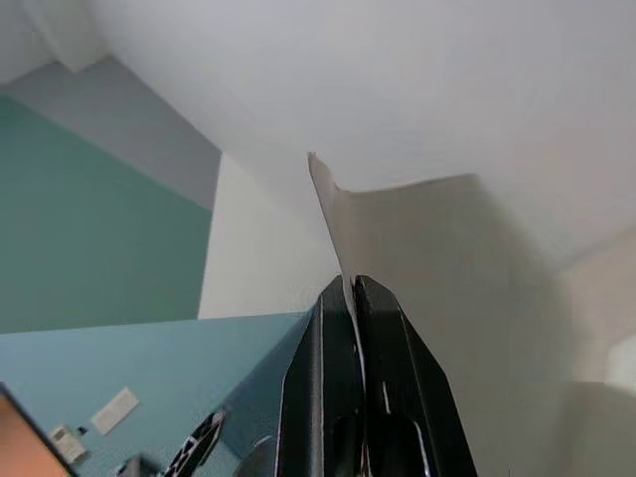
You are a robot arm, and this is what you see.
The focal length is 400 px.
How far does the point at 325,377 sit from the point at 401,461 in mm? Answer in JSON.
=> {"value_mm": 18}
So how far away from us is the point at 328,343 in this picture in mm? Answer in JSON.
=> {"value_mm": 77}
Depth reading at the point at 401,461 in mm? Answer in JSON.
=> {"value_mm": 64}
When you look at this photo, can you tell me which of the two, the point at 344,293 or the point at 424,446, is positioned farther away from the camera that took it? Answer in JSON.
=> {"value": "point at 344,293"}
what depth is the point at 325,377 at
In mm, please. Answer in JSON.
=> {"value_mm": 70}
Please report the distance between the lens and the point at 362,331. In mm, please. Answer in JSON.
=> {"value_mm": 82}
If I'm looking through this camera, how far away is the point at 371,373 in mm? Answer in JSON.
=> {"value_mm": 72}
